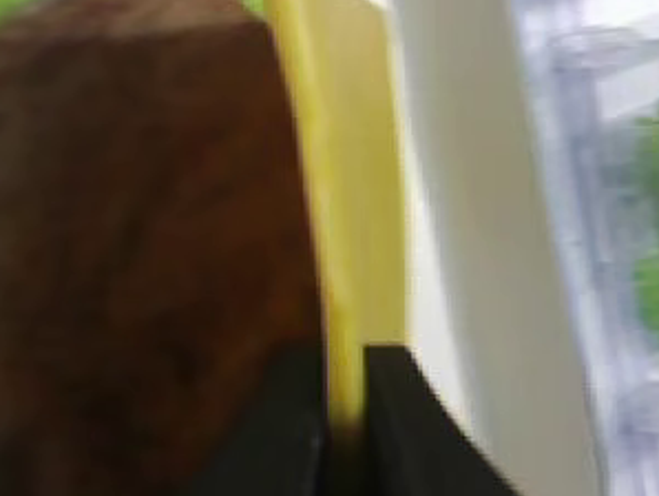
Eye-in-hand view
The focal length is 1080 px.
Q: distance between the spot at pixel <476, 337> and the spot at pixel <281, 238>, in inches? Answer: 4.1
Give the pixel coordinates of the patty. It may not be in the frame, in which case answer "unknown". Answer: <49, 315>
Which lies at the greater depth: the spot at pixel <343, 322> or the spot at pixel <155, 40>? Answer: spot at pixel <155, 40>
